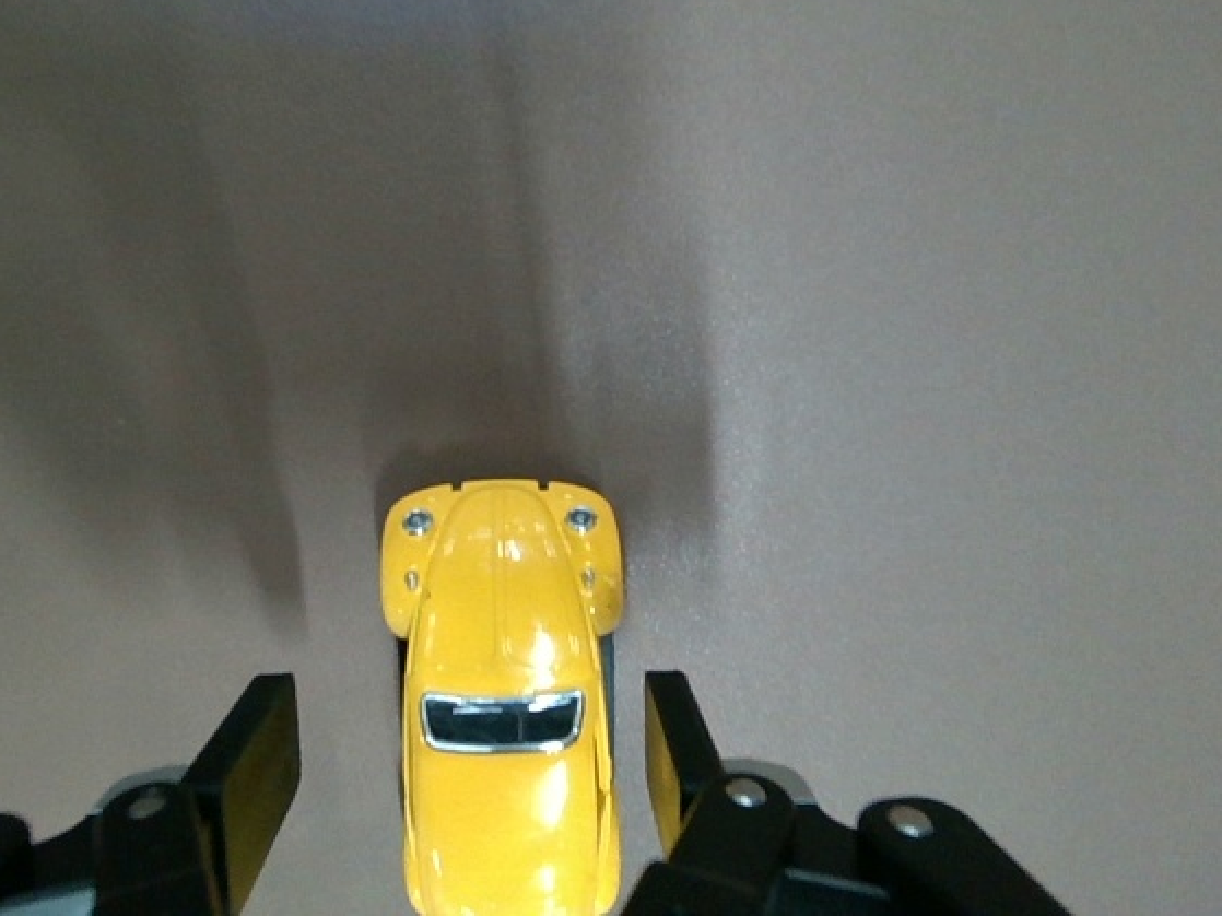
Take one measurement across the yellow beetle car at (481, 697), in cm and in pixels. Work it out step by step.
Actual size ~ 3.6 cm
Edge pixels: (403, 697), (611, 697)
Size in the image = 611 - 403 = 208 px
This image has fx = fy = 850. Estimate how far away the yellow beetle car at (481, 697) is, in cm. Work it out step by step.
Depth = focal length * actual size / size in the image = 850 * 3.6 / 208 = 14.7 cm
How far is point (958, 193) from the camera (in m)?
0.157
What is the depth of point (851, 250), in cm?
15.9
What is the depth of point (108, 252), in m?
0.159
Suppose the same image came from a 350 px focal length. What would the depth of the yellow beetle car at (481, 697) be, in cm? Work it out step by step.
Depth = focal length * actual size / size in the image = 350 * 3.6 / 208 = 6.1 cm
